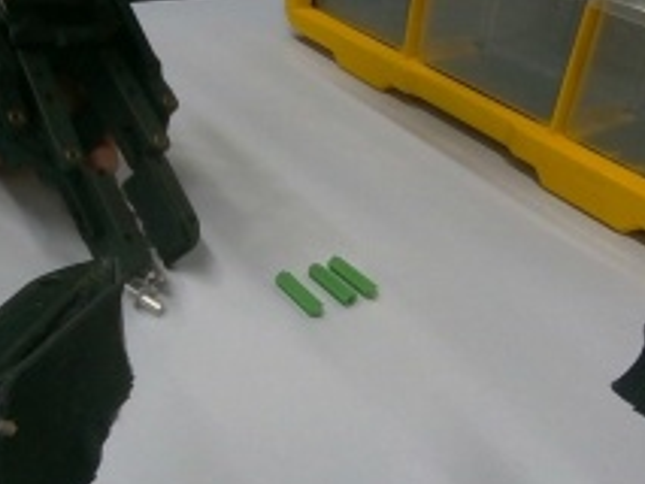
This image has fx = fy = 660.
[request] Please determine whether the small silver metal fastener @ (146, 297) is closer to the camera than the yellow organiser @ (588, 186).
(A) Yes (B) No
[reply] A
[request] Range to pixel (543, 92)?
(A) 13.7 inches (B) 23.8 inches
[reply] A
[request] From the camera's viewpoint, is pixel (570, 270) closer in than pixel (52, 164)?
(A) No (B) Yes
[reply] A
[request] What's the distance from my viewpoint to pixel (588, 28)?
(A) 5.7 inches (B) 12.2 inches (C) 2.6 inches
[reply] B
[request] I want to know how far pixel (358, 379) is from the camera.
(A) 2.3 inches (B) 5.7 inches (C) 8.9 inches (D) 3.6 inches
[reply] C
[request] Can you tell how far pixel (143, 225) is from the camera?
(A) 10.7 inches (B) 17.1 inches
[reply] A
